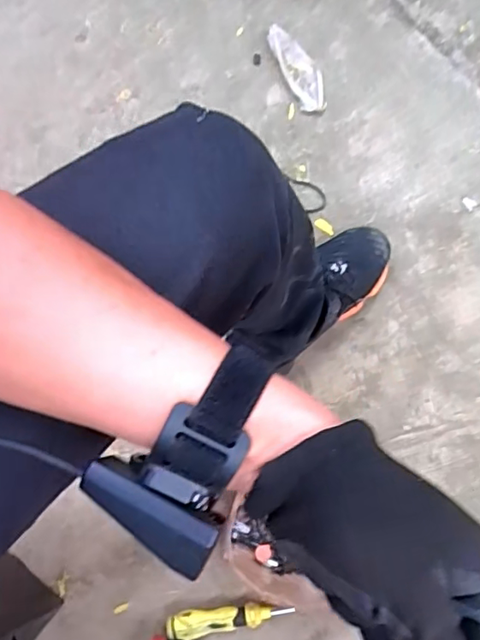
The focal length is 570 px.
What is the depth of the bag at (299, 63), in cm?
90.1
